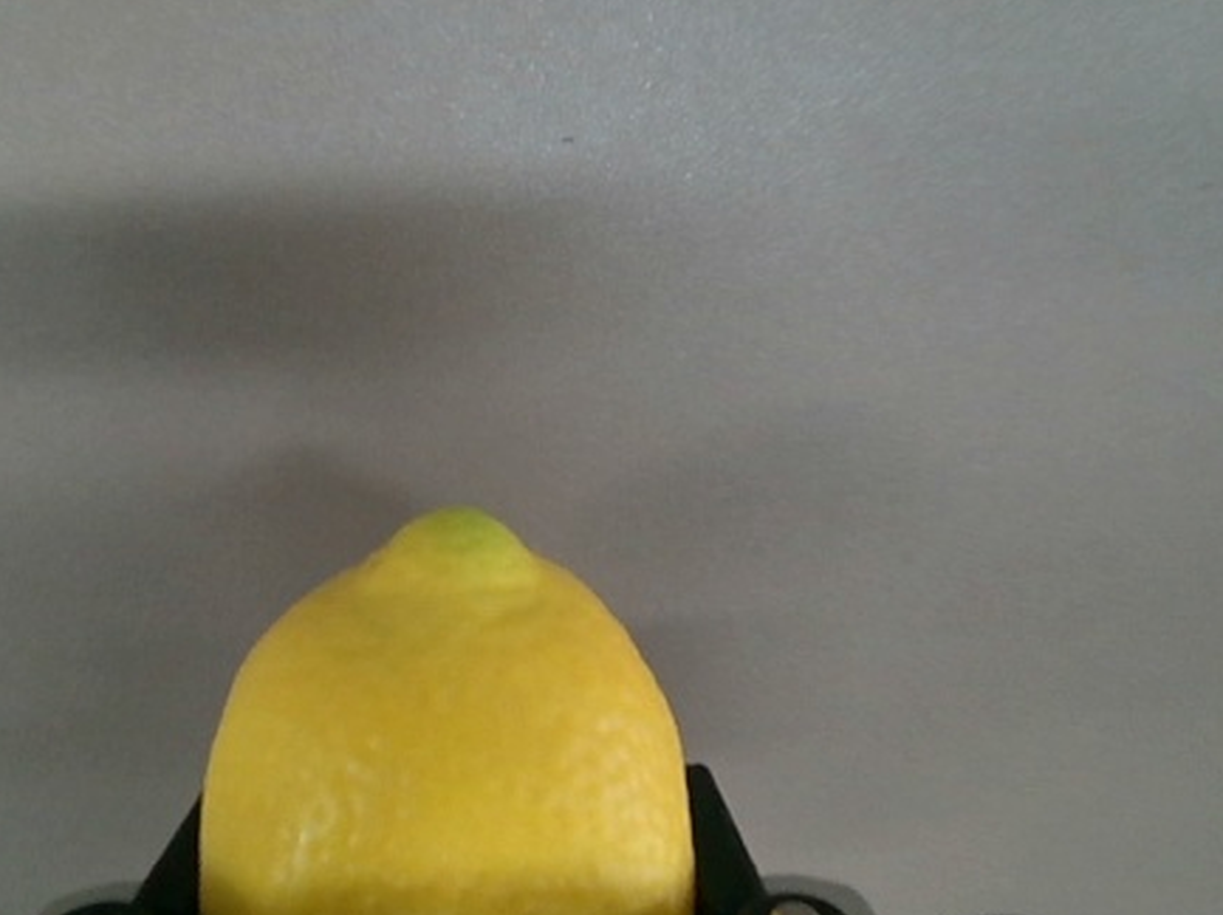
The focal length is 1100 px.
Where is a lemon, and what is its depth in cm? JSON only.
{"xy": [450, 823], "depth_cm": 11.6}
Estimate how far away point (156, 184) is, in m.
0.179
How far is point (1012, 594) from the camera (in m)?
0.204
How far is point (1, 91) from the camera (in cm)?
17.4
